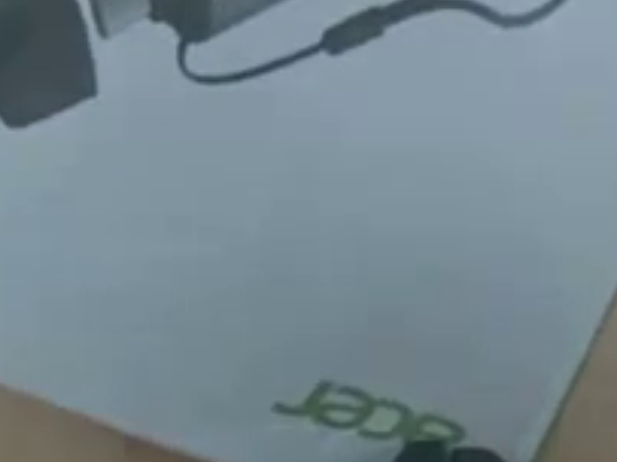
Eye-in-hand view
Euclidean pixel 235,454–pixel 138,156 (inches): 1.2
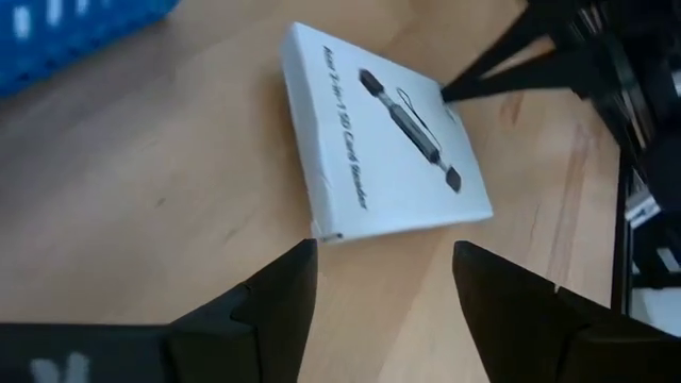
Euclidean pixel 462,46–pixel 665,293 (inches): 20.8
